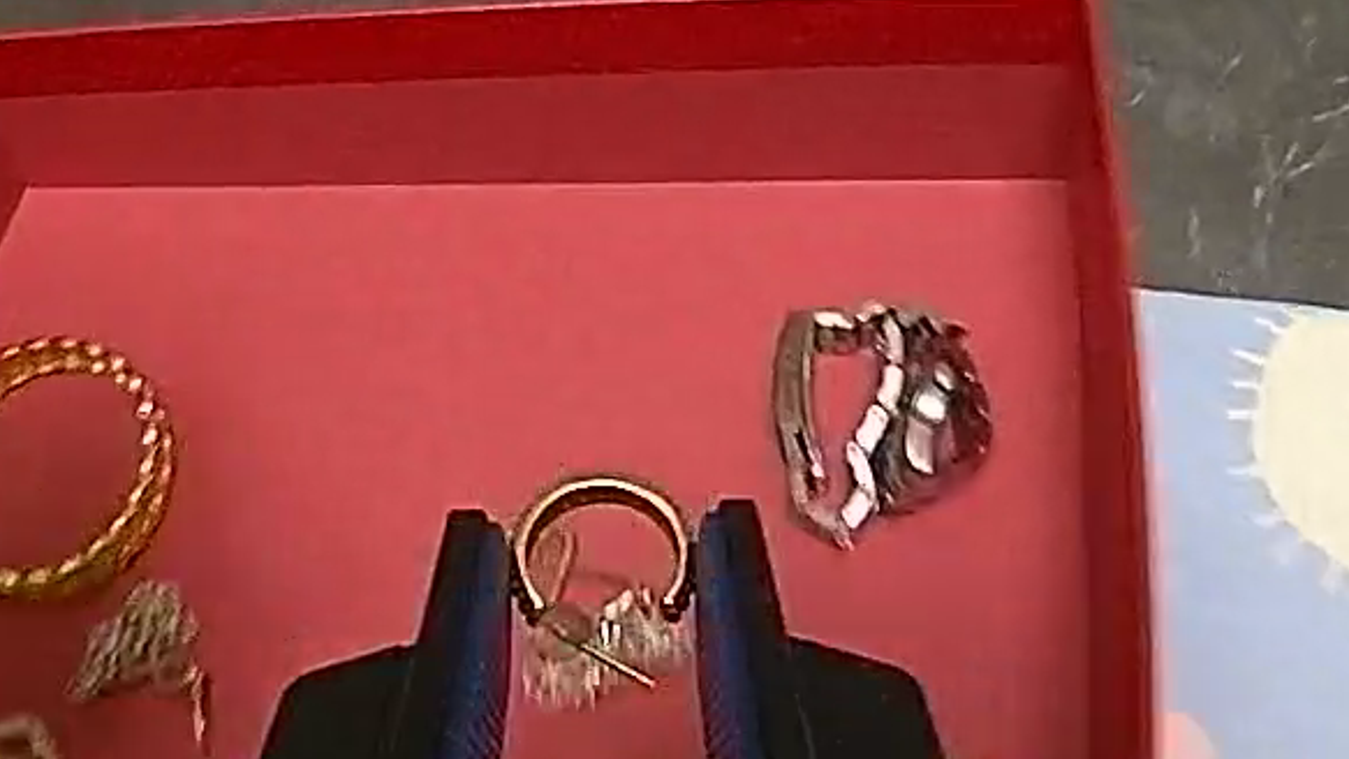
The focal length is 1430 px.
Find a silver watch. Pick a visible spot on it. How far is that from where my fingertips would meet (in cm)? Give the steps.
Where the fingertips would meet: at (607, 569), depth ≈ 12.9 cm
Silver watch: at (878, 413), depth ≈ 22.5 cm
Forward = object depth − fingertip depth = 22.5 − 12.9 = 9.6 cm
Right of the fingertips ≈ 4.4 cm
Down from the fingertips ≈ 0.2 cm
Distance = √(forward² + right² + down²) = √(9.6² + 4.4² + 0.2²) = 10.6 cm
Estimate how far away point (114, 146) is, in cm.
29.9
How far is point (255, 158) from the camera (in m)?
0.294
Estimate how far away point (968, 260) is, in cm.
25.4
